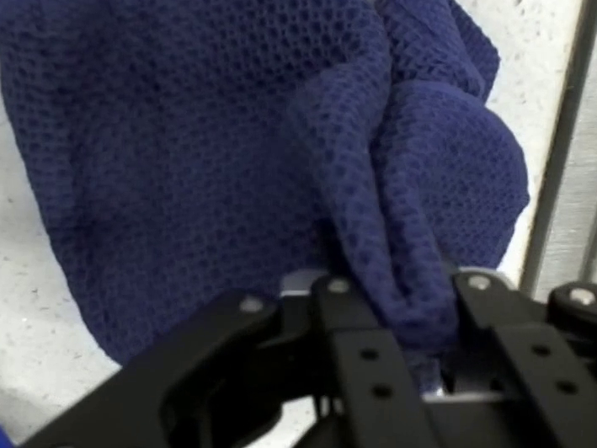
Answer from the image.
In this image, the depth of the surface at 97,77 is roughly 19.1 cm.
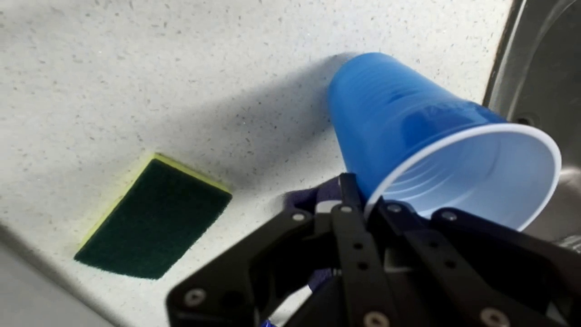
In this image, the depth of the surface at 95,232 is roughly 24.4 cm.
